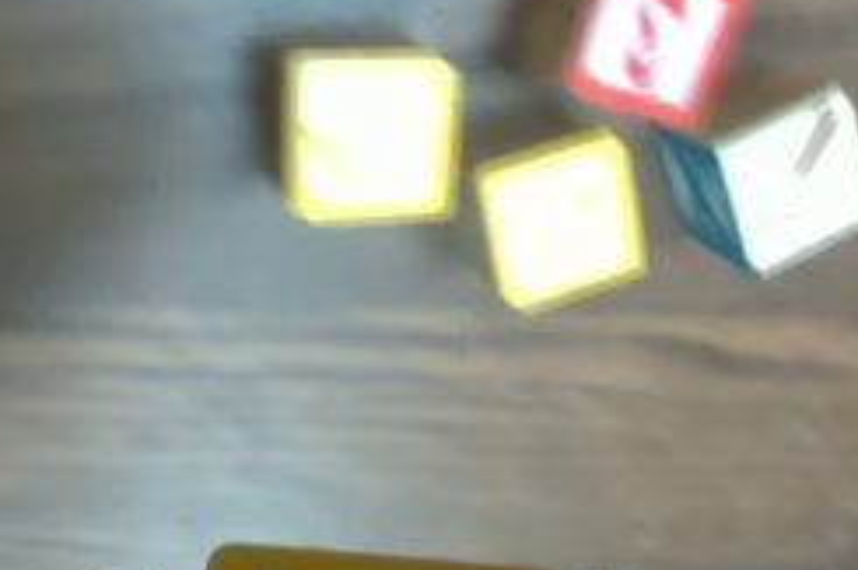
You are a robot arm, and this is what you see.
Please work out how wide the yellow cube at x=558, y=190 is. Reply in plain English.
The width across the yellow cube at x=558, y=190 works out to 3.2 centimetres.
